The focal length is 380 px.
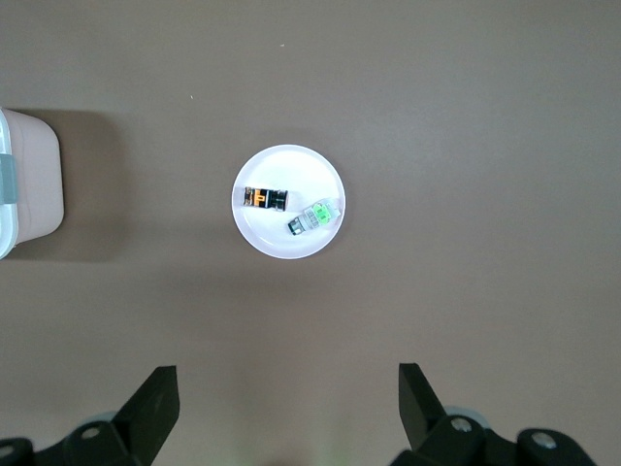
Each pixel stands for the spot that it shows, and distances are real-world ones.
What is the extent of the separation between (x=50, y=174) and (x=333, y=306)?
0.507 metres

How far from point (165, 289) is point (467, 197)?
536 mm

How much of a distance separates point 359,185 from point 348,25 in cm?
24.8

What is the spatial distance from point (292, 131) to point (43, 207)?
1.331ft

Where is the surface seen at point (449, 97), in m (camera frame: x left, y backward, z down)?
(-0.215, -0.586, -0.215)

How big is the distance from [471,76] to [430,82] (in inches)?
2.48

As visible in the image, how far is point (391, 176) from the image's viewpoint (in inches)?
24.00

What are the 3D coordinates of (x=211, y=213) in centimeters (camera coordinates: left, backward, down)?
(17.2, -63.4, -3.6)

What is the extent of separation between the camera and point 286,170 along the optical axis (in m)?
0.610

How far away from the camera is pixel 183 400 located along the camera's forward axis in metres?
0.690

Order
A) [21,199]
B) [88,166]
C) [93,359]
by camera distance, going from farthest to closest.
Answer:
[93,359] > [88,166] > [21,199]

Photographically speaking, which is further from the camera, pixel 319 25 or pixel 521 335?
pixel 521 335

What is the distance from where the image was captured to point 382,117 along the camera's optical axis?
1.957ft

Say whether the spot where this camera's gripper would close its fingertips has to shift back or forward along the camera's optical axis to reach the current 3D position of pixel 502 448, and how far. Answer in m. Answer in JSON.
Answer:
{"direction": "back", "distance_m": 0.063}

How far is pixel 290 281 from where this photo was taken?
0.645 metres

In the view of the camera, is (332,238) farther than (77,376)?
No

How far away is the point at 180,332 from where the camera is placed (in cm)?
67.0

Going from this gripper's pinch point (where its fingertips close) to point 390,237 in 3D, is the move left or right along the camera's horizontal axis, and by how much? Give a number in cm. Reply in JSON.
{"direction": "right", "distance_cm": 14.0}

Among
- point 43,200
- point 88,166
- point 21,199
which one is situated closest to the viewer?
point 21,199

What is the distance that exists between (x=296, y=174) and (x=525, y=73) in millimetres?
388

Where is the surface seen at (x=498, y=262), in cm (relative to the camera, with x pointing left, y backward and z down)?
(-30.8, -62.1, 4.7)

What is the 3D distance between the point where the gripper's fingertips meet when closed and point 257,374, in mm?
553

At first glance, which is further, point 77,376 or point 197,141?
point 77,376

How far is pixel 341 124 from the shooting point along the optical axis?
60.1 centimetres

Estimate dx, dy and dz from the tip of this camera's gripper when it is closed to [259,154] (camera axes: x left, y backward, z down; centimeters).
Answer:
(7.4, -43.7, -18.7)

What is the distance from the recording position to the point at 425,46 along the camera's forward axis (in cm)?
57.7

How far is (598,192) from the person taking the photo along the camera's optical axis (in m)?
0.595
